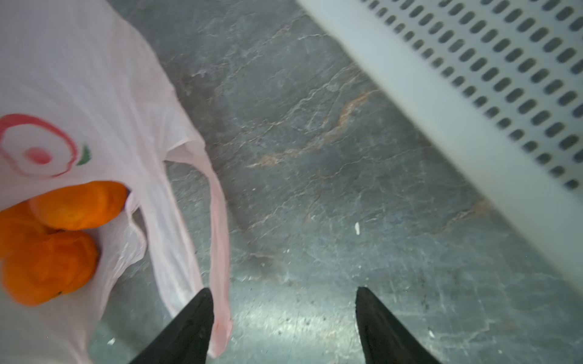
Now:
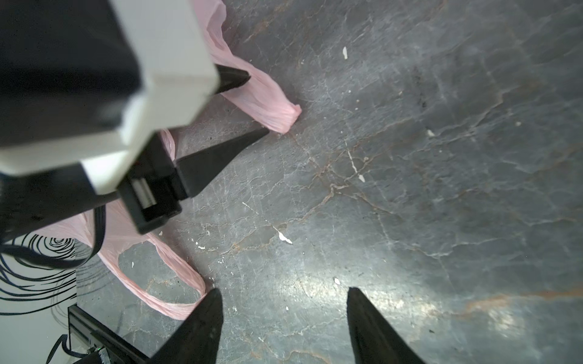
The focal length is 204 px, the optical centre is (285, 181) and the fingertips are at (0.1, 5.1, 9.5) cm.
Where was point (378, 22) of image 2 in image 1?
[390, 214]
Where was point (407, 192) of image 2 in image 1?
out of view
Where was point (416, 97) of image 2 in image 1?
[420, 297]
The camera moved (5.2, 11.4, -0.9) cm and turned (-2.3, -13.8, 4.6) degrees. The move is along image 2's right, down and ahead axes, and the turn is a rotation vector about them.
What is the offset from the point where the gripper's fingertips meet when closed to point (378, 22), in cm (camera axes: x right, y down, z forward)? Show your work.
In image 1: (390, 214)
Lens distortion: small
Corrected for the turn = (390, 214) rotated by (2.3, 13.8, -4.6) degrees = (464, 199)
Disparity in y = 199 − 22 = 177 px
Pixels from centre = 199 − 181 = 18 px
Depth = (focal length × move down − pixels from centre × move ahead) / disparity = (204 × 11.4 − 18 × (-0.9)) / 177 = (2325.6 − (-16.2)) / 177 = 2341.8 / 177 = 13.2 cm
Right of the camera ≈ 6.1 cm
Down from the camera ≈ -9.6 cm
Offset = (right, down, depth) − fingertips = (6.1, -9.6, 13.2) − (0.1, 5.1, 9.5) = (6.0, -14.7, 3.7) cm
Between the fingers? no
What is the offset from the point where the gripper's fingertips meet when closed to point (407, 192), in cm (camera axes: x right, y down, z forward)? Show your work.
In image 1: out of view, so can't triangulate
Estimated depth ≈ 13.4 cm
Right of the camera = (x − centre x) × depth / focal length = (407 − 285) × 13.4 / 204 = 8.0 cm
Down from the camera = (y − centre y) × depth / focal length = (192 − 181) × 13.4 / 204 = 0.7 cm
Offset = (right, down, depth) − fingertips = (8.0, 0.7, 13.4) − (0.1, 5.1, 9.5) = (7.9, -4.4, 3.9) cm
Between the fingers? no
